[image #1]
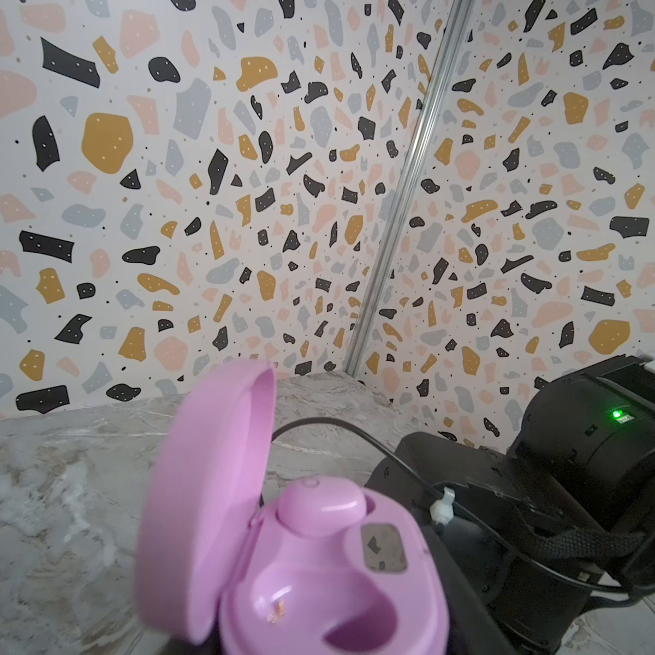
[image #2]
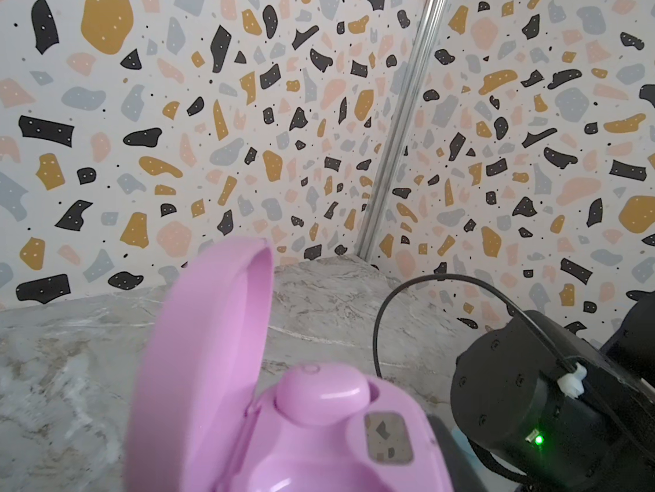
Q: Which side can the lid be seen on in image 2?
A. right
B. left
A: B
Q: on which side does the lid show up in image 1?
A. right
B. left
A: B
